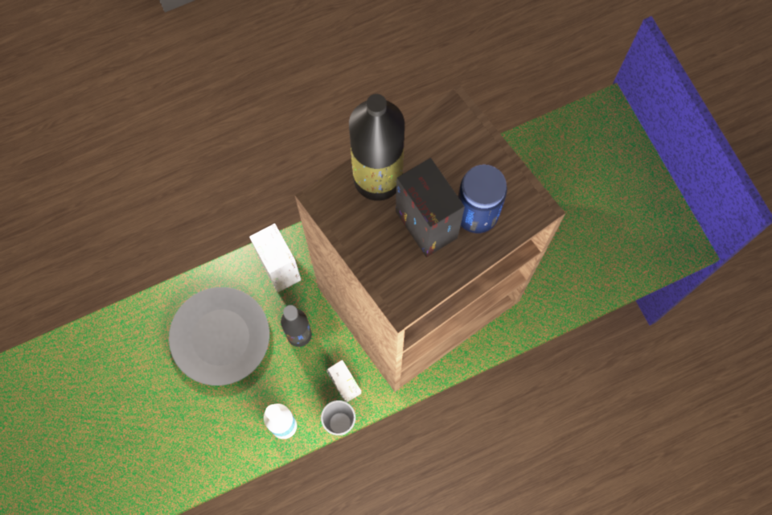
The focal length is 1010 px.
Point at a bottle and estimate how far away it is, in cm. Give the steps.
Location: (376, 147)
Opposite edges: (351, 147), (403, 147)
Size in the image = 403 − 351 = 52 px
True size ≈ 8.3 cm
Distance from the camera = focal length × true size / size in the image = 1010 × 8.3 / 52 = 161.2 cm
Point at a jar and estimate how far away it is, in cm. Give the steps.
Location: (482, 198)
Opposite edges: (458, 191), (502, 206)
Size in the image = √((502 − 458)² + (206 − 191)²) = 46 px
True size ≈ 7.5 cm
Distance from the camera = focal length × true size / size in the image = 1010 × 7.5 / 46 = 164.7 cm
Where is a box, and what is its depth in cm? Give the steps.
Location: (276, 257)
Opposite edges: (262, 265), (288, 251)
Size in the image = √((288 − 262)² + (265 − 251)²) = 30 px
True size ≈ 6.6 cm
Distance from the camera = focal length × true size / size in the image = 1010 × 6.6 / 30 = 222.2 cm
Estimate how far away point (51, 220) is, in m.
3.202
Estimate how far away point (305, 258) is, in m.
2.439
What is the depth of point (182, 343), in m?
2.368
